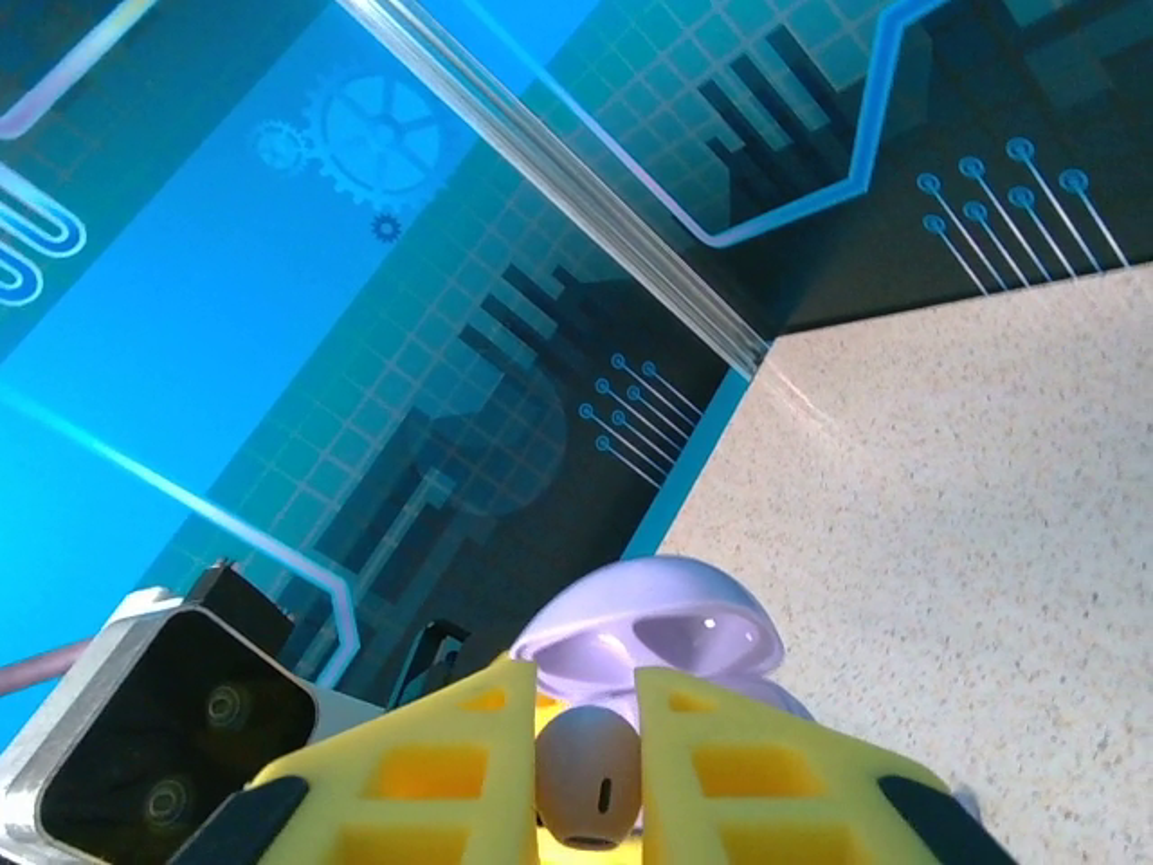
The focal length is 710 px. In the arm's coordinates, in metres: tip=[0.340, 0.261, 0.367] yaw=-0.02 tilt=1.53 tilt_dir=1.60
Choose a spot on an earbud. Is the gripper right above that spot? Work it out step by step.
Earbud: pixel (586, 748)
Where the gripper would land: (589, 701)
Gap right in the image ≈ 0.000 m
Gap up in the image ≈ -0.008 m
Image right, in the arm's axes = (cos(yaw), sin(yaw)) = (cos(-0.02), sin(-0.02)) = (1.000, -0.020)
Image up, in the arm's axes = (-sin(yaw), cos(yaw)) = (0.020, 1.000)
Move = gap right × image right + gap up × image up = 0.000 × (1.000, -0.020) + (-0.008) × (0.020, 1.000) = (0.000, -0.008) m
Target = tip + move = (0.340, 0.261) + (0.000, -0.008) = (0.340, 0.253) m
Length of the move = √(0.000² + (-0.008)²) = 0.008 m
Lined up (within 0.02 m)? 0.008 < 0.02, so yes
